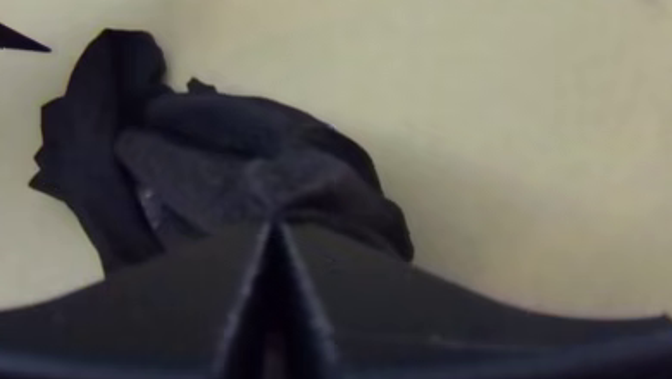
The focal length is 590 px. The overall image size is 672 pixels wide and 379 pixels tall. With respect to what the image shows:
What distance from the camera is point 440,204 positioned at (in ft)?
1.370

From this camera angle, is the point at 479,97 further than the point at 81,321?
Yes

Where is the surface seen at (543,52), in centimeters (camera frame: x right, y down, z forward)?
(16.6, -10.2, 43.9)

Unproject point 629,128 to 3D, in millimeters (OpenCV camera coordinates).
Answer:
(224, -37, 410)

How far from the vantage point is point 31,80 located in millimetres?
514

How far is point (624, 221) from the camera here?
39.0 centimetres

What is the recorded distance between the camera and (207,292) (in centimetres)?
6.5

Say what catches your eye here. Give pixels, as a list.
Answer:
- dark t-shirt [230, 157]

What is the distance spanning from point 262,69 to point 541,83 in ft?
0.737

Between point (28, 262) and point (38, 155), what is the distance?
93 millimetres

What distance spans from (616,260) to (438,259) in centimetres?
12.8

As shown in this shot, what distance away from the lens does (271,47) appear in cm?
48.1

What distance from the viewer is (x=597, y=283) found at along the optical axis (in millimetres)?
381

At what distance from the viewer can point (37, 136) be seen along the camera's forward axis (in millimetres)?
492

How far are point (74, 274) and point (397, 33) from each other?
0.327 metres

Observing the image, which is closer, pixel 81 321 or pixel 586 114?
pixel 81 321

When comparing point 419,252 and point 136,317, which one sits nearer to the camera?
point 136,317

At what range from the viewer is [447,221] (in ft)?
1.357
